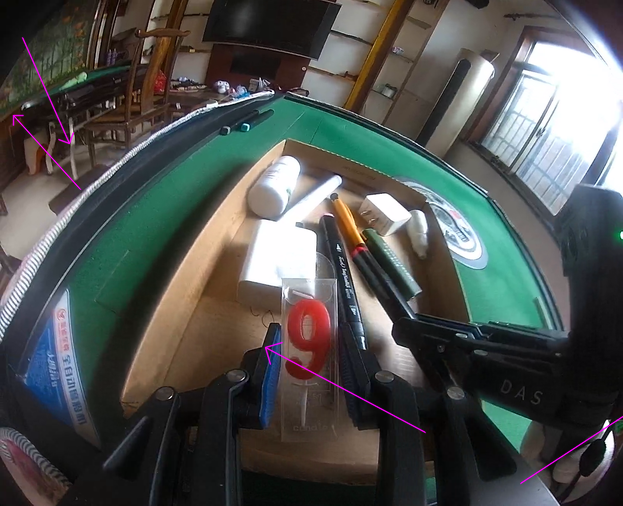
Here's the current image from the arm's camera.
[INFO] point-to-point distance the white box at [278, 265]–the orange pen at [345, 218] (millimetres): 115
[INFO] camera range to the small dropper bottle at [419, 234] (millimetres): 248
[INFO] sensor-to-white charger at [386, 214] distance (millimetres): 236
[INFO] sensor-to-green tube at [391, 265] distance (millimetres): 204
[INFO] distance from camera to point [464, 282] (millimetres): 263
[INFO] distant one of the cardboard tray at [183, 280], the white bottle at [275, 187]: white bottle
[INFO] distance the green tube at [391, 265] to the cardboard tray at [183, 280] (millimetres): 167
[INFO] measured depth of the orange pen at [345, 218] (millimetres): 232
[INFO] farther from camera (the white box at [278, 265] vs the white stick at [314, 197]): white stick
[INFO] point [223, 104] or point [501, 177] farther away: point [501, 177]
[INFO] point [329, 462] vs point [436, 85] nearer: point [329, 462]
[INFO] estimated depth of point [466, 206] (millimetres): 488
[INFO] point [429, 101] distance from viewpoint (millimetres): 1662
